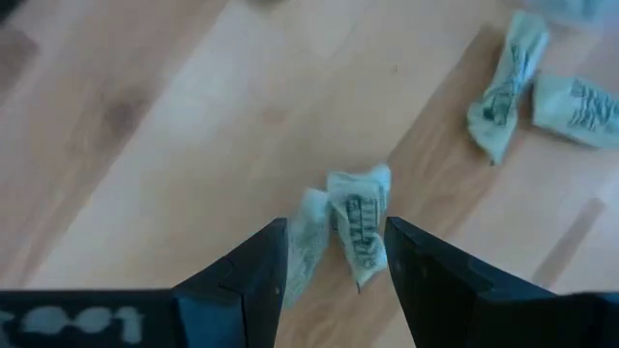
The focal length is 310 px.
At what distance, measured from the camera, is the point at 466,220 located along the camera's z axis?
139 millimetres

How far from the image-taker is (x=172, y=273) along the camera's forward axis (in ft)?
0.420

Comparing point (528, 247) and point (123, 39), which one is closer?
point (123, 39)

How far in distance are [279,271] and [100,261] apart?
3.36 inches

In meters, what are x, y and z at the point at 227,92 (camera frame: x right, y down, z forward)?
(-0.033, -0.034, 0.123)

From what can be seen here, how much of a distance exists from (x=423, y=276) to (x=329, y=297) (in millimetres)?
66

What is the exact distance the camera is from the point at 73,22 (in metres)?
0.115

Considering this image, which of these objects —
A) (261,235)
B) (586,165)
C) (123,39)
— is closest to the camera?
(261,235)

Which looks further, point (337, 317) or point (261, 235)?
point (337, 317)

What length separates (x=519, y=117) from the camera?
0.136 metres

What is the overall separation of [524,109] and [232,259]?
137mm

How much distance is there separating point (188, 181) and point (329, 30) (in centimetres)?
8.3

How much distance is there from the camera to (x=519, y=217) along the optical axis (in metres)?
0.141

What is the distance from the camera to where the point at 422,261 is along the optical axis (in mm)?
79

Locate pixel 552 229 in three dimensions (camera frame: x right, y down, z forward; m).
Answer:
(0.112, 0.024, 0.144)

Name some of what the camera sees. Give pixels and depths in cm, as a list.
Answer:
- crumpled green sachet (355, 222): 12.0 cm

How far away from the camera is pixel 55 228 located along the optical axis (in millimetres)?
122

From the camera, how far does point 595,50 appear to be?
0.137 meters
